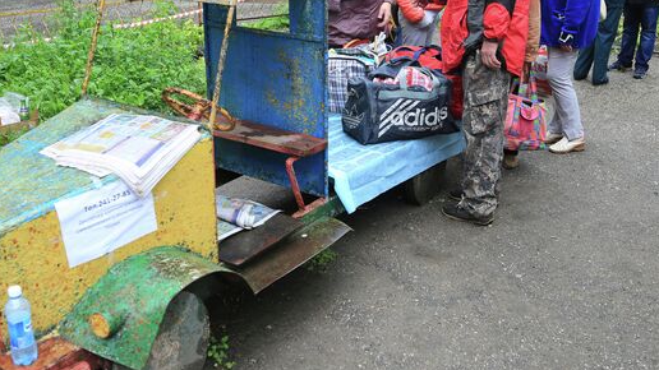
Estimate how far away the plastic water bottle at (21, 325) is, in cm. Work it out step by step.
Edge pixels: (15, 284), (26, 366)
Physical size ~ 28.5 cm
Apparent size = sqrt((26 - 15)**2 + (366 - 284)**2) = 83 px
Focal length ~ 700 px
Distance = focal length * physical size / apparent size = 700 * 28.5 / 83 = 240.4 cm
